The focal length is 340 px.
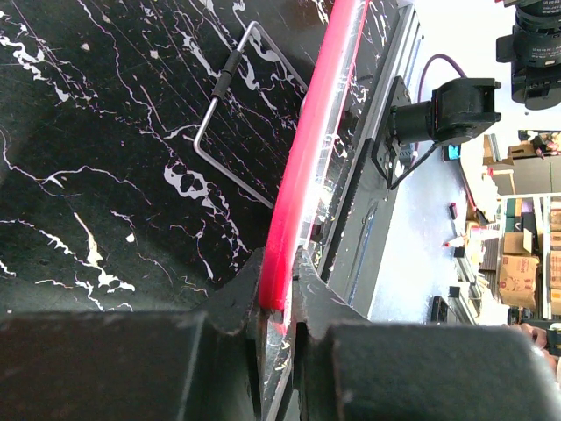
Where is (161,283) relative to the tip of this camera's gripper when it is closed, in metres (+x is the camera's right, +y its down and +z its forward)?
(-0.086, 0.032, 0.102)

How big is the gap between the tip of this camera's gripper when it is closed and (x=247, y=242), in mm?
173

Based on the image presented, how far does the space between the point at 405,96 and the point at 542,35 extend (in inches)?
12.53

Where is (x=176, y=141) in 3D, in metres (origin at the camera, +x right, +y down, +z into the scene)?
(-0.081, -0.056, 0.264)

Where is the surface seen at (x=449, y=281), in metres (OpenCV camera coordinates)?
(0.408, 0.164, 0.826)

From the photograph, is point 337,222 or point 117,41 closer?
point 117,41

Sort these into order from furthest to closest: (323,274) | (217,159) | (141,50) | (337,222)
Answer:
1. (337,222)
2. (323,274)
3. (217,159)
4. (141,50)

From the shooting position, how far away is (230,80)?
0.304 meters

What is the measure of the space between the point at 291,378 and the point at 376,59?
490 mm

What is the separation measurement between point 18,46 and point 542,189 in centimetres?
452.6

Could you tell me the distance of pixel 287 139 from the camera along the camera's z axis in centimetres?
37.1

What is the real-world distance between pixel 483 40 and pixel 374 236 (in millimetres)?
561

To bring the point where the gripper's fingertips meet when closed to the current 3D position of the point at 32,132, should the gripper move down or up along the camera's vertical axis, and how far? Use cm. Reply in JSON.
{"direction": "up", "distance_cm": 6.6}

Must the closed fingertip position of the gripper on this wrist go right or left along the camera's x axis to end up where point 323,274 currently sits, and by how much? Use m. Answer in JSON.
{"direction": "right", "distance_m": 0.053}

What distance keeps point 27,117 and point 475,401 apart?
23.8 centimetres

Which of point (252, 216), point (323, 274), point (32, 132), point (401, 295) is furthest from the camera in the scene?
point (401, 295)

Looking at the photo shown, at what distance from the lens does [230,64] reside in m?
0.306

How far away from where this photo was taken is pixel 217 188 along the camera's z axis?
0.294 m

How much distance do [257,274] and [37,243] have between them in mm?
151

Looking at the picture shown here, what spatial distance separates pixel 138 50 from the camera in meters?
0.242

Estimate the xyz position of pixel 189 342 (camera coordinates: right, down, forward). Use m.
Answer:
(-0.010, 0.014, 0.038)

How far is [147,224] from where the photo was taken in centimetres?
24.4

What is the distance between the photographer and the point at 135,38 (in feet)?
0.789

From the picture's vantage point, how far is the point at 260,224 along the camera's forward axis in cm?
33.4

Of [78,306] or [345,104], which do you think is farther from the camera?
[345,104]

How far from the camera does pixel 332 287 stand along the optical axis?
428mm
